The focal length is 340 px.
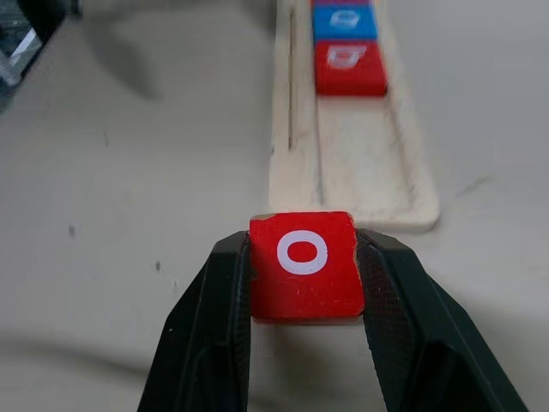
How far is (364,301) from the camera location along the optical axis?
8.8cm

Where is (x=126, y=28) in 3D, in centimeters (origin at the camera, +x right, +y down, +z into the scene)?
(-7.8, -9.6, 18.2)

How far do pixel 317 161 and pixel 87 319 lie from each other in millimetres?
92

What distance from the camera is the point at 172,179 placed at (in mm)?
128

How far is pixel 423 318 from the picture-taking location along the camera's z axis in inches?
2.42

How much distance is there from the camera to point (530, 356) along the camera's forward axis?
92mm

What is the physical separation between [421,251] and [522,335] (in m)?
0.03

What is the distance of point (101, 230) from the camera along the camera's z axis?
0.12 m

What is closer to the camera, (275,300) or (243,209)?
(275,300)

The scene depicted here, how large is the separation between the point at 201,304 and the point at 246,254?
2.3 centimetres

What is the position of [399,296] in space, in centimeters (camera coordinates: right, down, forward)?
(2.5, 1.8, 6.6)

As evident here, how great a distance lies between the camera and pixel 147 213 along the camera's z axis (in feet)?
0.40

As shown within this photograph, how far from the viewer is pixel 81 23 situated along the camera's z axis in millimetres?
188

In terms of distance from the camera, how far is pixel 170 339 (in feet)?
0.20

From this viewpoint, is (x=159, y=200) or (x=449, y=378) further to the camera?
(x=159, y=200)

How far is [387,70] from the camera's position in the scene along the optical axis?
15.1 cm

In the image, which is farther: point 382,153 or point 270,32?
point 270,32

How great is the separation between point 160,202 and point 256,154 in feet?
0.13

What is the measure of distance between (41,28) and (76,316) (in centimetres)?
17.1

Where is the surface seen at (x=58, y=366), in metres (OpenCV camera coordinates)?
(-0.059, 0.045, 0.094)

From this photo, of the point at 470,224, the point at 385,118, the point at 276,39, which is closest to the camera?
the point at 470,224

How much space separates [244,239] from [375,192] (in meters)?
0.05

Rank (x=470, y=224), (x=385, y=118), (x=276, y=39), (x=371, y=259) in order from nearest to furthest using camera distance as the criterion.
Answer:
(x=371, y=259)
(x=470, y=224)
(x=385, y=118)
(x=276, y=39)
